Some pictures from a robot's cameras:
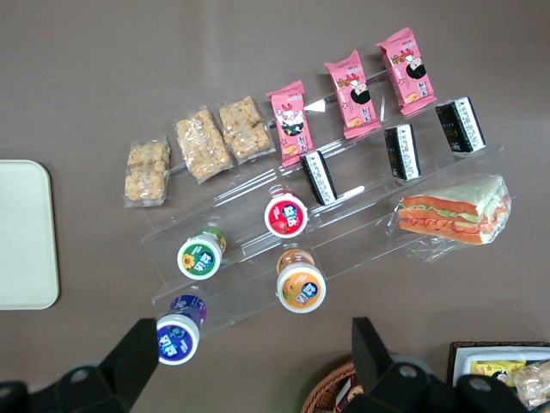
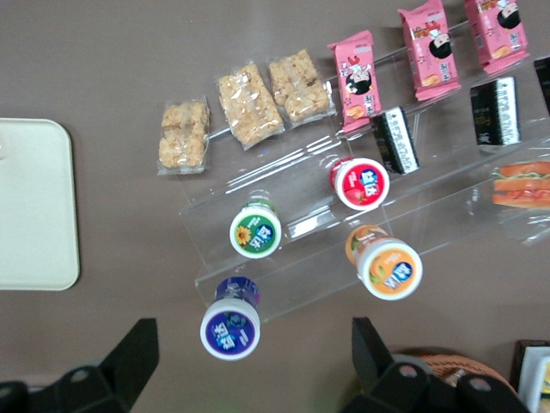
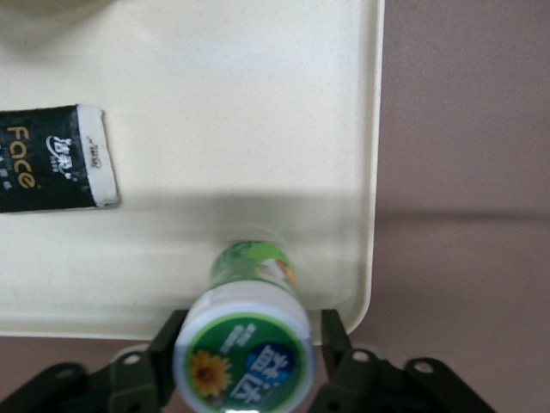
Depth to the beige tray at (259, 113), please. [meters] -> 0.184 m.
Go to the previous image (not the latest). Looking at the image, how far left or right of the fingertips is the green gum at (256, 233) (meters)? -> 0.015 m left.
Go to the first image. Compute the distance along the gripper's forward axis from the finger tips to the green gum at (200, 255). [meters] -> 0.267 m.
